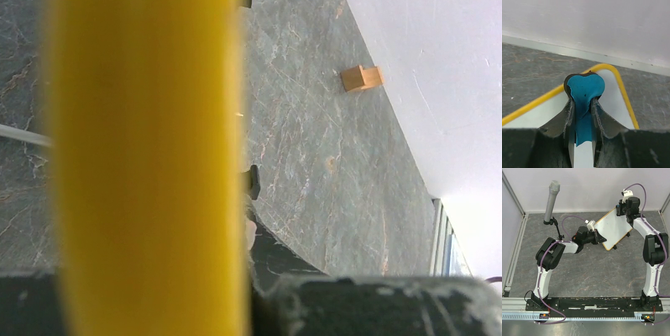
[INFO] the small wooden block located at (x=361, y=77) left/right of gripper: Right.
[INFO] the small wooden block located at (x=361, y=77) distance along gripper axis: 266 mm.
